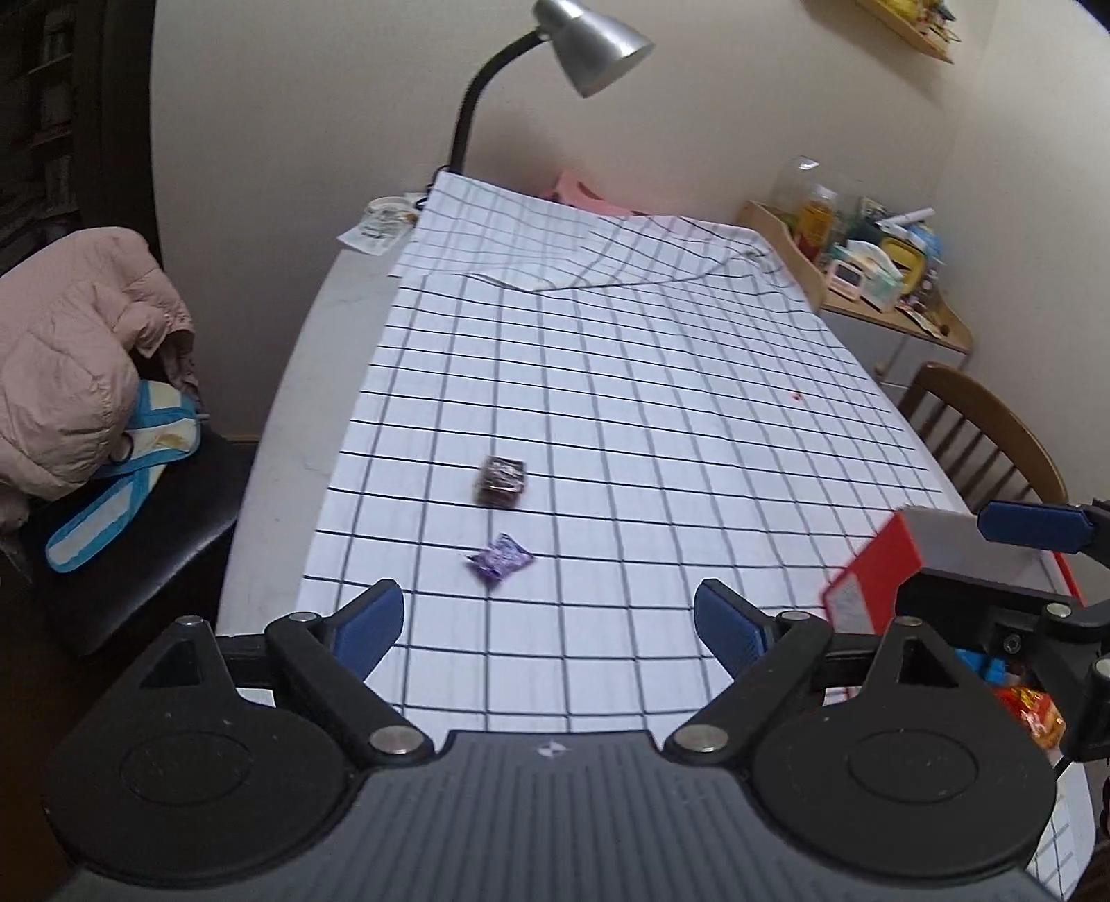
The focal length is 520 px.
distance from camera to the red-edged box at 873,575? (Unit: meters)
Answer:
0.323 m.
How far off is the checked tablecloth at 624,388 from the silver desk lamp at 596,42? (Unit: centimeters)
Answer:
49.2 cm.
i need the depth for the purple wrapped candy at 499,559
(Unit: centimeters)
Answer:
34.4 cm.
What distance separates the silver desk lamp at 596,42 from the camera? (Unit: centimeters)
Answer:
53.3 cm.
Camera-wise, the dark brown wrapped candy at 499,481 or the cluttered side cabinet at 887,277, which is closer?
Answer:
The dark brown wrapped candy.
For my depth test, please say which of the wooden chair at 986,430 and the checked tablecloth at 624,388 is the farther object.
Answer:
The wooden chair.
